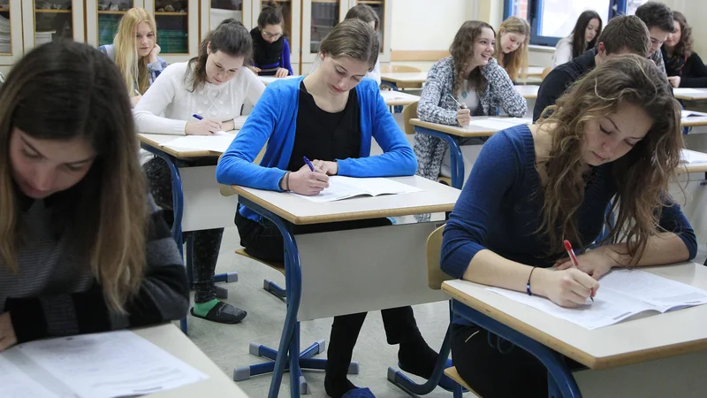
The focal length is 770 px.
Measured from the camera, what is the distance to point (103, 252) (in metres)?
1.15

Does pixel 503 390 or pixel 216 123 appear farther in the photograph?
pixel 216 123

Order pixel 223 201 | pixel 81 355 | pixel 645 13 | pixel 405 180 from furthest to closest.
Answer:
pixel 645 13 > pixel 223 201 > pixel 405 180 > pixel 81 355

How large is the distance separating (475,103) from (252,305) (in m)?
1.65

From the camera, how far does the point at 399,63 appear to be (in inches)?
294

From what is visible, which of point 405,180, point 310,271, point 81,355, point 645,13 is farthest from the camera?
point 645,13

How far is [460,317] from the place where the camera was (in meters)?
1.66

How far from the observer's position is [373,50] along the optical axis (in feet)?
7.82

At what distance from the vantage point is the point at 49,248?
3.82 feet

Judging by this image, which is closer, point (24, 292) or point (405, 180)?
point (24, 292)

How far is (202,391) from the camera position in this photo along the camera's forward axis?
1012 millimetres

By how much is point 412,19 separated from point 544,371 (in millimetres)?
6354

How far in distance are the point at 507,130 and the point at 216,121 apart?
5.74 feet

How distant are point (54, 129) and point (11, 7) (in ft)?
17.0

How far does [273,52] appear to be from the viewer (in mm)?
6031

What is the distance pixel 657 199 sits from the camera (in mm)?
1701

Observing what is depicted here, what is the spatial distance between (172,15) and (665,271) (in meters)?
5.28

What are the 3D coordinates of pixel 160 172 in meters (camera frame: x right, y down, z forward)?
(-0.75, -0.10, 3.00)

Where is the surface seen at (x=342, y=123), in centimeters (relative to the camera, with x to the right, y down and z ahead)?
(-4, -25, 250)

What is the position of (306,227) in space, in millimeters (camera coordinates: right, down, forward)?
(-134, 81, 2174)

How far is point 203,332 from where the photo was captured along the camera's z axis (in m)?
2.86

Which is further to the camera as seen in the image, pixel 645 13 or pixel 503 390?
pixel 645 13

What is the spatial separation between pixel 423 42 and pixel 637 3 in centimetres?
200
